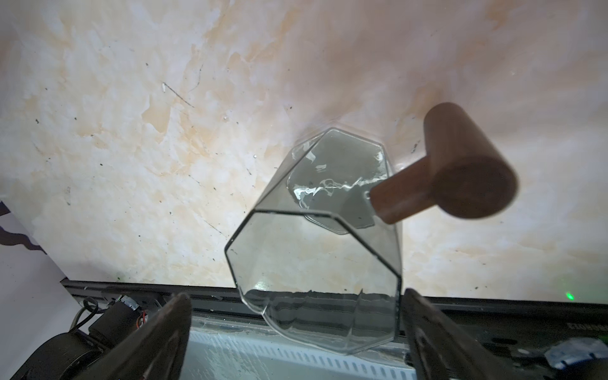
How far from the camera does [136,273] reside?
37.4 centimetres

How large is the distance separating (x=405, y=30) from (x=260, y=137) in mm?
119

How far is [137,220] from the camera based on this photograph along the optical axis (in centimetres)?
30.2

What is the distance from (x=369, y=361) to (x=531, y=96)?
0.910ft

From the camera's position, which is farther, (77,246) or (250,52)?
(77,246)

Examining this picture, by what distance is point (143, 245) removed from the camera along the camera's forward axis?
325 mm

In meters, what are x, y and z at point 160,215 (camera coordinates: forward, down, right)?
(0.277, 0.043, -0.175)

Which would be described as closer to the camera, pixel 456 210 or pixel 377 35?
pixel 456 210

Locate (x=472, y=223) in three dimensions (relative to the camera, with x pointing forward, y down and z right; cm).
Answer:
(15.1, 2.9, 12.6)

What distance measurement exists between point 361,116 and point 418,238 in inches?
4.05

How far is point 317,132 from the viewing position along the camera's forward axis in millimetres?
162

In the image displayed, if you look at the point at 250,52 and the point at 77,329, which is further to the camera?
the point at 77,329

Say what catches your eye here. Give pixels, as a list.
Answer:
- smoky faceted glass cup (316, 263)

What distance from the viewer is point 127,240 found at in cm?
33.6

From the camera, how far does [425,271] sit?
0.591ft

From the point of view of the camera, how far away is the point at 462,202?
0.206ft

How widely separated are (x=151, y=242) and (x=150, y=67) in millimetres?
232

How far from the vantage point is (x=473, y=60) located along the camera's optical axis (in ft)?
0.380
